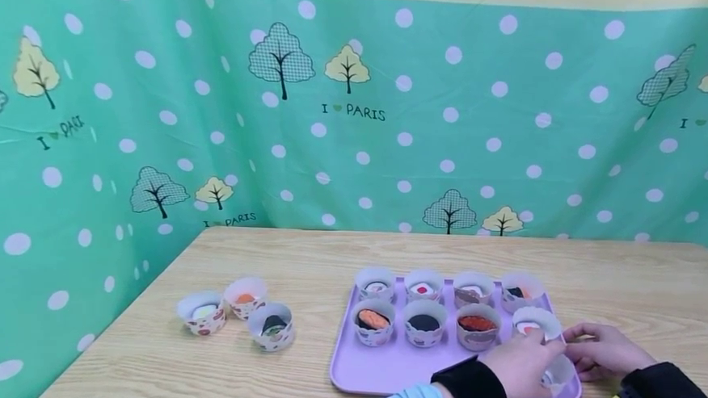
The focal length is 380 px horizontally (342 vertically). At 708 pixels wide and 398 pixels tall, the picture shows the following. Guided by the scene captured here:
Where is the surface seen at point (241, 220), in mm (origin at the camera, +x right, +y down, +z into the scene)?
(-242, 53, 859)

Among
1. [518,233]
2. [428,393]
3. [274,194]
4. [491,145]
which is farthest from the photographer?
[274,194]

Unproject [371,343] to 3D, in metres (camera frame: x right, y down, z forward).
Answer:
(0.024, 0.217, 0.498)

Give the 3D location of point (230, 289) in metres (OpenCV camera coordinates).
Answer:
(-0.185, 0.153, 0.590)

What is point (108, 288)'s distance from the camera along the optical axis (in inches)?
23.11

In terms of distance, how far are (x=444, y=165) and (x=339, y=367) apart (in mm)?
412

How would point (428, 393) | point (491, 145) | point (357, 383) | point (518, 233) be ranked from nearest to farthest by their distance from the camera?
point (428, 393) → point (357, 383) → point (491, 145) → point (518, 233)

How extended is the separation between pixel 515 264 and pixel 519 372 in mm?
311

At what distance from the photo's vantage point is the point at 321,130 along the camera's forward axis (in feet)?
2.25

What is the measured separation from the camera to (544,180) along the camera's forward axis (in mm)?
646

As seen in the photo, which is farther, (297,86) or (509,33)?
(297,86)

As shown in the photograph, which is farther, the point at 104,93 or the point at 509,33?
the point at 104,93

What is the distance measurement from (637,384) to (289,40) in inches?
26.96

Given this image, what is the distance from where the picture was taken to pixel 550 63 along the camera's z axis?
1.869ft

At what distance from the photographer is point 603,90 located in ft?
1.84

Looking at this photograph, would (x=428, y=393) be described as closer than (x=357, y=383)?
Yes

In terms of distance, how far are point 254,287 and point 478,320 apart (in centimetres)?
33.8

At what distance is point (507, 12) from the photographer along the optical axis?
0.55m

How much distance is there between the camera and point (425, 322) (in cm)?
50.7

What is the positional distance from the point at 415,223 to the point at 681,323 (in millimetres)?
459

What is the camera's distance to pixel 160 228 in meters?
0.81

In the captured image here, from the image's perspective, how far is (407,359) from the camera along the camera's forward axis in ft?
1.57

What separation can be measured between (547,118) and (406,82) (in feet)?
0.80
